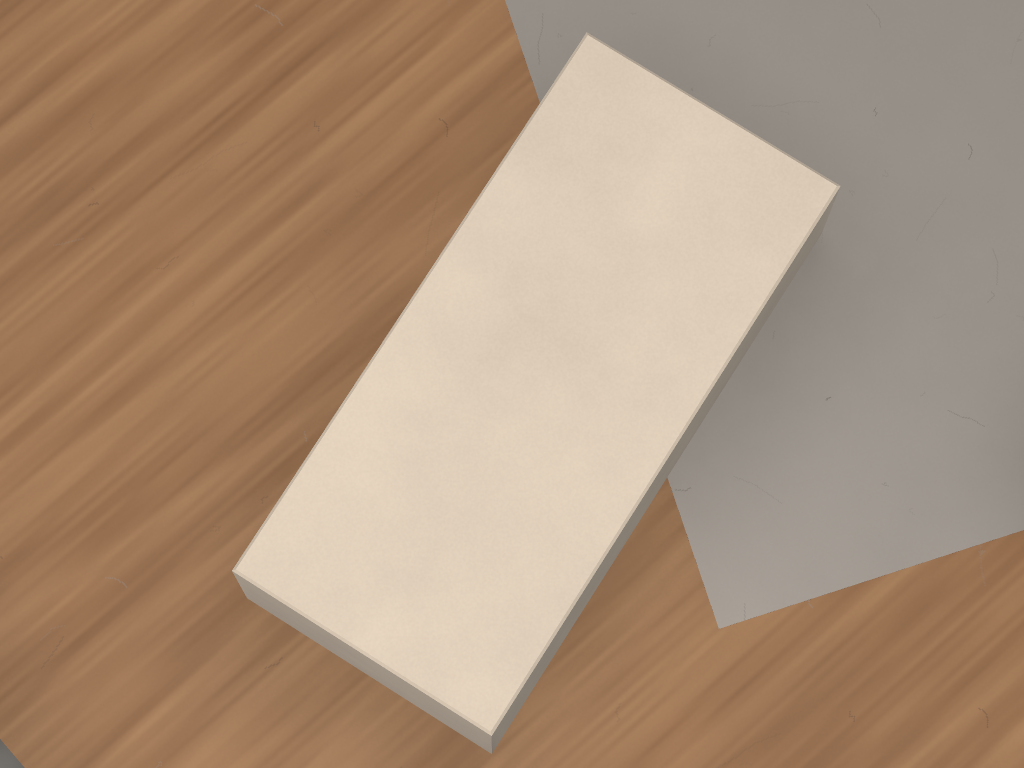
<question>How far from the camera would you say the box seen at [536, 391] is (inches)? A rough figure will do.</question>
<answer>33 inches</answer>
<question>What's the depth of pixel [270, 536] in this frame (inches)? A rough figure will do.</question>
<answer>33 inches</answer>
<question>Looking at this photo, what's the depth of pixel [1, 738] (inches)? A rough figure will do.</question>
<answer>34 inches</answer>
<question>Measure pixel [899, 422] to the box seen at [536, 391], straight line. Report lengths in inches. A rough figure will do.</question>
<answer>5 inches</answer>
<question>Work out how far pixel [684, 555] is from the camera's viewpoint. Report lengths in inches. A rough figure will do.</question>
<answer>35 inches</answer>
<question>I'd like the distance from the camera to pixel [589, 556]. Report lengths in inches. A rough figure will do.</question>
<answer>33 inches</answer>
